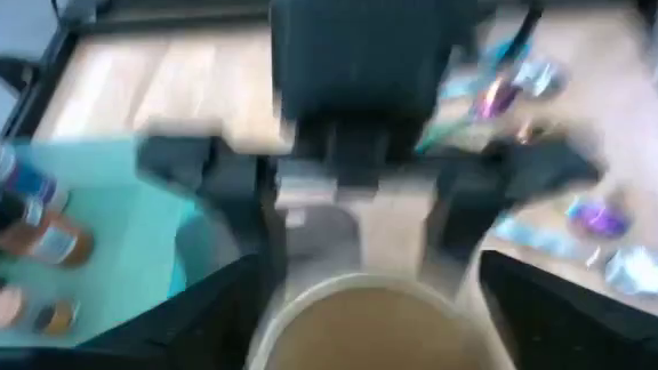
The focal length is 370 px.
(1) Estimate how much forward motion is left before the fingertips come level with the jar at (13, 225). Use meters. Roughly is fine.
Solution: The jar at (13, 225) is 0.17 m ahead.
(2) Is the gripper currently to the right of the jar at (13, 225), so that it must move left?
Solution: Yes
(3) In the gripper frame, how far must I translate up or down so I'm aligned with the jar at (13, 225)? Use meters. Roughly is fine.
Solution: You'd move 0.06 m down.
